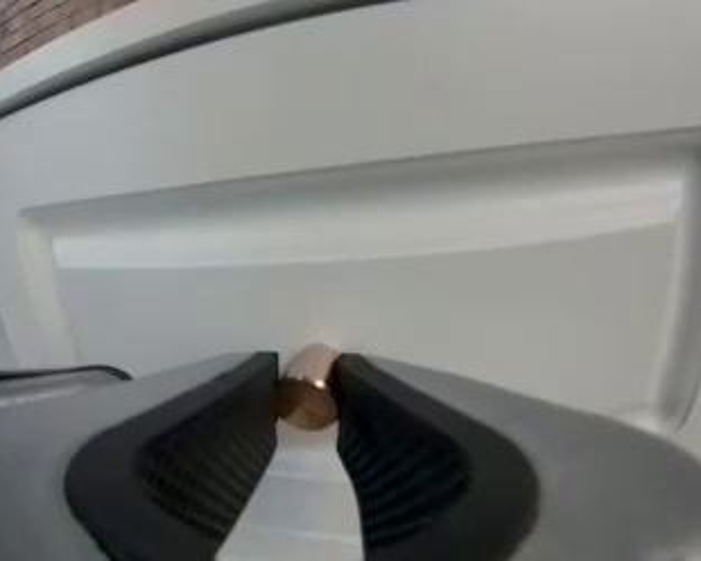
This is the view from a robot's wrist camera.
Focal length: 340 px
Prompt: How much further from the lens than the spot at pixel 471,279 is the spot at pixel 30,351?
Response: 1.5 inches

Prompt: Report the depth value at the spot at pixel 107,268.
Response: 4.7 inches

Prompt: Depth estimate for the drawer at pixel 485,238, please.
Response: 4.2 inches

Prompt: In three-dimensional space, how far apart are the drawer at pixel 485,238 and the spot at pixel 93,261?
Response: 5.9 inches

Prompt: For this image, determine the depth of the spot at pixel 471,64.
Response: 3.4 inches

